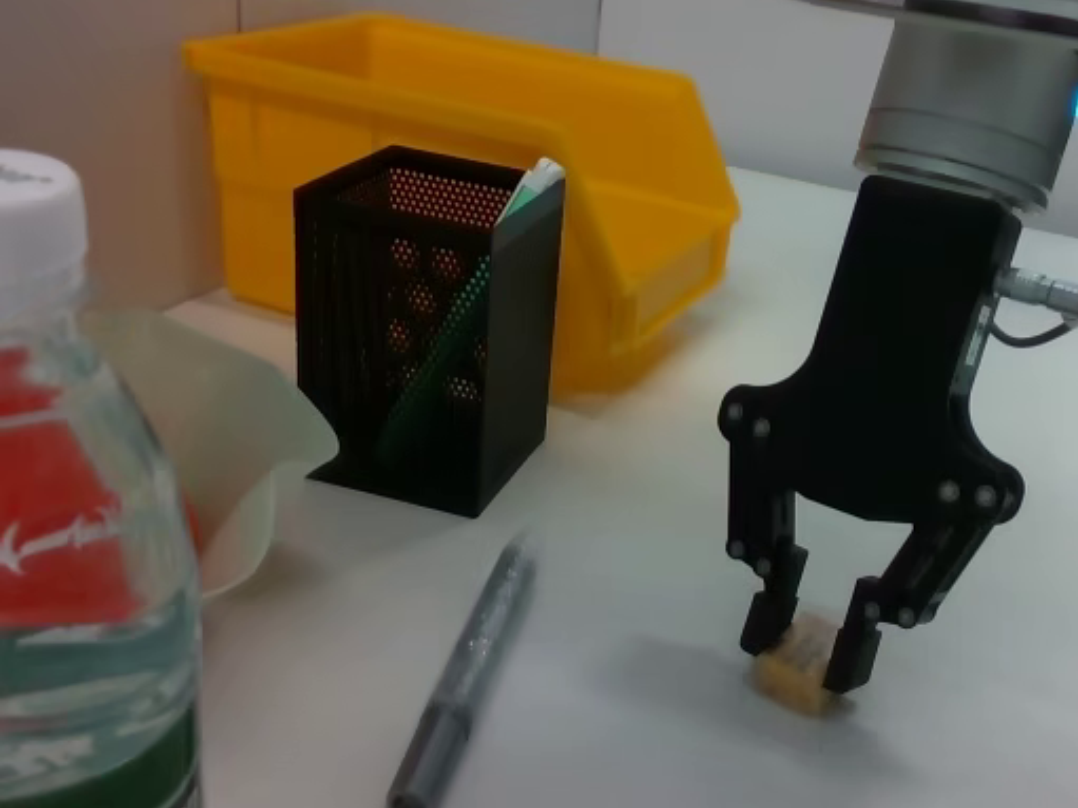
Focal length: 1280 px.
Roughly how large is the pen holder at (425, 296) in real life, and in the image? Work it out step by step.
Actual size ≈ 13.1 cm
Edges: (406, 500), (433, 155)
Size in pixels = √((433 − 406)² + (500 − 155)²) = 346 px
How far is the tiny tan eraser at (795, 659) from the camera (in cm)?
40.3
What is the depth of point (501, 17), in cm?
82.6
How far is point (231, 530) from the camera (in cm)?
35.4
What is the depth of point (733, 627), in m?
0.417
